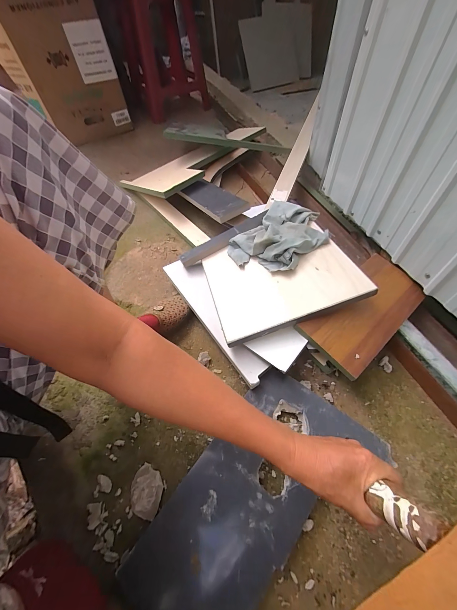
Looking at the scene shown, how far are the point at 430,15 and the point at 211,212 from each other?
1.618 ft

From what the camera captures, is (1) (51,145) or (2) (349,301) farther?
(2) (349,301)

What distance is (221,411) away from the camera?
0.802 feet

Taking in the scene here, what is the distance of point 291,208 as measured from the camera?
614mm

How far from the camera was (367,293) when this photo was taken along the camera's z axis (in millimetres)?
441

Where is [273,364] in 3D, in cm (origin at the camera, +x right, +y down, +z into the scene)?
(7.8, 10.3, 43.1)

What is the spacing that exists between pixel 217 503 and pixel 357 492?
0.214 meters

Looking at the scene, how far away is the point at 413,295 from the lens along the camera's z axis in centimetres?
50.4

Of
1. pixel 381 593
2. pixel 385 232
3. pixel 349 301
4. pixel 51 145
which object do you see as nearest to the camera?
pixel 381 593

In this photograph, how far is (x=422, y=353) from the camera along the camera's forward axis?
45.5 centimetres

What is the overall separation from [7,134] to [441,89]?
0.608 m

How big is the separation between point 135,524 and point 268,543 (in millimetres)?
195

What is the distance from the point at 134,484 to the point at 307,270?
0.481 meters

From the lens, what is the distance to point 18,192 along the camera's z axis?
0.791 feet

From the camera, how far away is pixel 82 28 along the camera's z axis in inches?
37.41

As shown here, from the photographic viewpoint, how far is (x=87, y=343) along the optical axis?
20.6cm

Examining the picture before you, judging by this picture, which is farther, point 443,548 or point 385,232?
point 385,232

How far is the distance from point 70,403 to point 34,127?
44.5 cm

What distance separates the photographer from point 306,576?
13.09 inches

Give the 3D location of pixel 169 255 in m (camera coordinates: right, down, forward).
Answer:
(-0.168, -0.141, 0.709)

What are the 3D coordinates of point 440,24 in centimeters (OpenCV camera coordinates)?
(32.8, -43.3, 38.3)

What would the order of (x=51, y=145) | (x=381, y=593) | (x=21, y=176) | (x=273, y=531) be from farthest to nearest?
1. (x=273, y=531)
2. (x=51, y=145)
3. (x=21, y=176)
4. (x=381, y=593)

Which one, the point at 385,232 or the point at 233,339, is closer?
the point at 233,339
